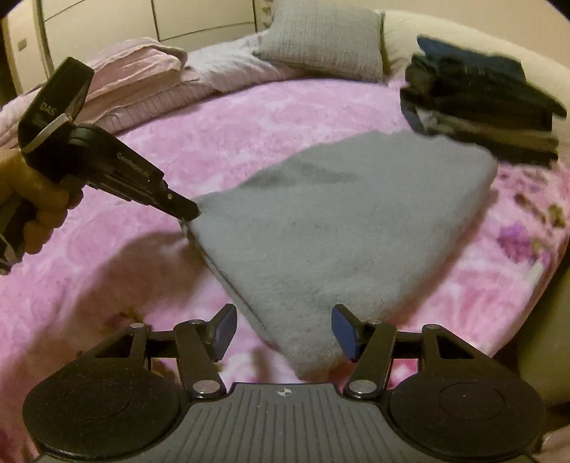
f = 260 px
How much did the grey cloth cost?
Can't tell from the photo.
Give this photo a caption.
A robotic gripper reaches across a bed where another gripper touches a piece of grey fabric.
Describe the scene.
A grey cloth lies spread out on a pink floral bed cover, with a black gripper touching its edge from the left. A cushion and a stack of dark folded fabric sit toward the back of the bed. The black fingers of the camera's own gripper are in the foreground.
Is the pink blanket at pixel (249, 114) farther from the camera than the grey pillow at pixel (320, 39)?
no
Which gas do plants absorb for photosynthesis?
Carbon dioxide.
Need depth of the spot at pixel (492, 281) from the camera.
17.0 cm
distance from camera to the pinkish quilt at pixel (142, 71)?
49.6 cm
